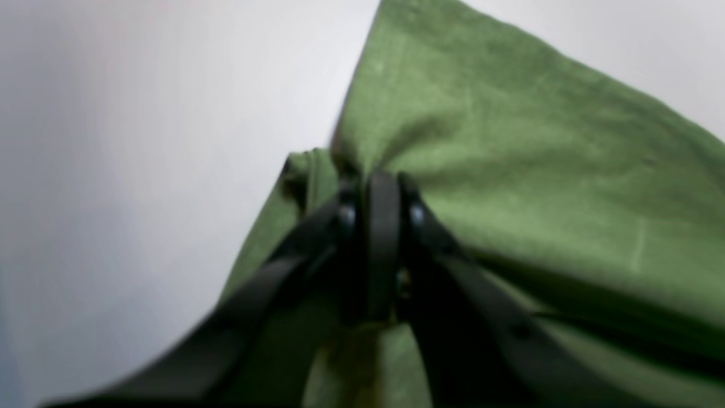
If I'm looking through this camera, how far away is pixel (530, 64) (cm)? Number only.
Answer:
15
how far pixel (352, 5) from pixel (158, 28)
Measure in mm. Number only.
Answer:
77
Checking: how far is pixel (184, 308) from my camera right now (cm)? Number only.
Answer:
12
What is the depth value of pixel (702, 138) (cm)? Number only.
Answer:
15
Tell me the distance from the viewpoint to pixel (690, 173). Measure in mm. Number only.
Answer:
154
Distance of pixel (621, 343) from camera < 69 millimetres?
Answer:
nope
